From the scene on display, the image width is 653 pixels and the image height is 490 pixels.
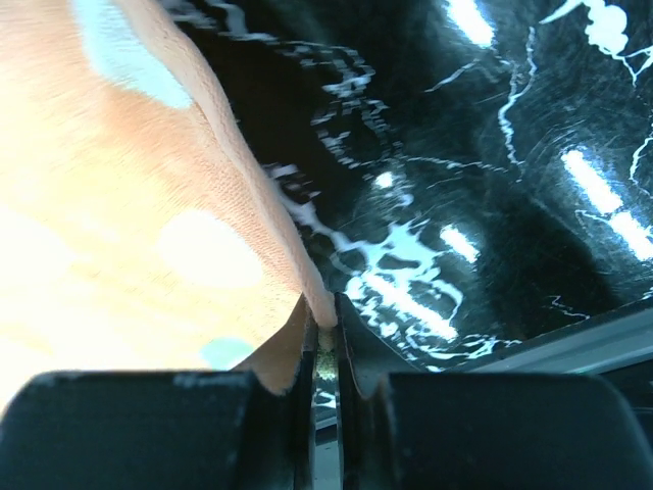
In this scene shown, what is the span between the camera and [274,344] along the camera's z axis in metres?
0.095

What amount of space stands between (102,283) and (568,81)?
0.194m

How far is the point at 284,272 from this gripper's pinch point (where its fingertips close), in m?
0.026

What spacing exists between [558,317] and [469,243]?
69 mm

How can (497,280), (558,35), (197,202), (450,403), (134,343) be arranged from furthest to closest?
(134,343) > (497,280) > (197,202) > (558,35) > (450,403)

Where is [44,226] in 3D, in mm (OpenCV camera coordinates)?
(-116, -9, 160)

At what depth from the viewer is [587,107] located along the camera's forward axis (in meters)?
0.114

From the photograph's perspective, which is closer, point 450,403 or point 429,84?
point 450,403

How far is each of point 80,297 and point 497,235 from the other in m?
0.188

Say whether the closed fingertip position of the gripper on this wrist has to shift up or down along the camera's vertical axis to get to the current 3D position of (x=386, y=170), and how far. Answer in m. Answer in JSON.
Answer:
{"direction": "up", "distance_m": 0.046}

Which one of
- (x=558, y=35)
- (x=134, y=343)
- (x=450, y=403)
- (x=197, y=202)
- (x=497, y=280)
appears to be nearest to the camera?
(x=450, y=403)

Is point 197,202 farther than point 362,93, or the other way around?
point 197,202

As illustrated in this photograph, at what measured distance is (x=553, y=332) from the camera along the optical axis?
0.650 ft

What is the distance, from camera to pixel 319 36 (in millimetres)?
107

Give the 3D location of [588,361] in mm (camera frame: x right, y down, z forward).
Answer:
(140, 61, 214)

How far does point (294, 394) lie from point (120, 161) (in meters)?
0.108

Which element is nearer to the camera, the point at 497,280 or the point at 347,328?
the point at 347,328

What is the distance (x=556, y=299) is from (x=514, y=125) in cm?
9.5

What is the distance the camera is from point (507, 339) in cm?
20.3

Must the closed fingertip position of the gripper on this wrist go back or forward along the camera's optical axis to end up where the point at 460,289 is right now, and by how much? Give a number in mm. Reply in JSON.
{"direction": "forward", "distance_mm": 28}

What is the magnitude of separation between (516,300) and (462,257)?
4.0 cm

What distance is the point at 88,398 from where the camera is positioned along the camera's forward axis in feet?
0.108

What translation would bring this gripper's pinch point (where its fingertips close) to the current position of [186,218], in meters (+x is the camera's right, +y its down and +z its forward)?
(-0.053, -0.031, 0.001)

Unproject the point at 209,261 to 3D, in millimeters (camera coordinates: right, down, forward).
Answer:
(-50, 5, 165)

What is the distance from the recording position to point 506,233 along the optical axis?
0.497 ft

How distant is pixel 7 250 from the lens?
17.1 centimetres

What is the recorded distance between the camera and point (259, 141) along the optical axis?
0.131 m
